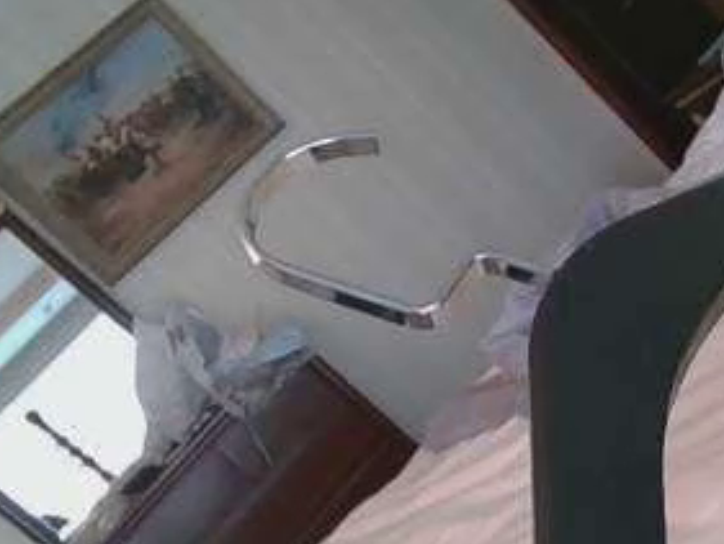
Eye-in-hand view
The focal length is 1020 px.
### Is it point (x=601, y=78) or point (x=150, y=467) that's closer to the camera?
point (x=150, y=467)

### Point (x=575, y=161) is further than point (x=480, y=418) by how much? Write numbers in words.
two hundred fifty-two centimetres

### How far off is point (x=248, y=50) from whoever took this picture? Write numbers in words.
three hundred sixty-eight centimetres

### How far apart, point to point, are point (x=248, y=50) and point (x=575, y=161)? Write numbers in words.
one hundred twenty-four centimetres

### Estimate the camera's range to point (x=137, y=212). Write numbers in words.
three hundred forty-nine centimetres

### If you stretched a string from point (x=601, y=78) straight to point (x=150, y=467), how long would it be? Write numbers in words.
two hundred fourteen centimetres

